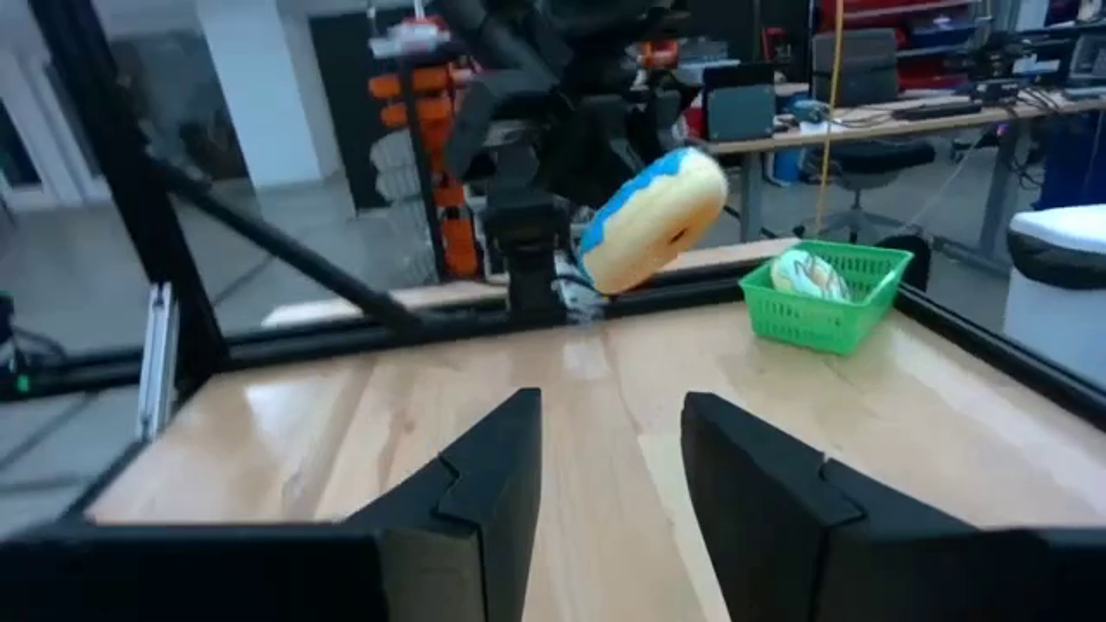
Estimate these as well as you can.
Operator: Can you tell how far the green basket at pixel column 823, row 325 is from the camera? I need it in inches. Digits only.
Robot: 19.1
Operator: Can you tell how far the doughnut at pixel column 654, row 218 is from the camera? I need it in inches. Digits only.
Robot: 9.7
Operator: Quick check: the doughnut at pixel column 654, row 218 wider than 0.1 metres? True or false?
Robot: false
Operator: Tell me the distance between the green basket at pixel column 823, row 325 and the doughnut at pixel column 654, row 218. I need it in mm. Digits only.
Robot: 310
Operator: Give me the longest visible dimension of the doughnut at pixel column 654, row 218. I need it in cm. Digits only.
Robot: 7.7
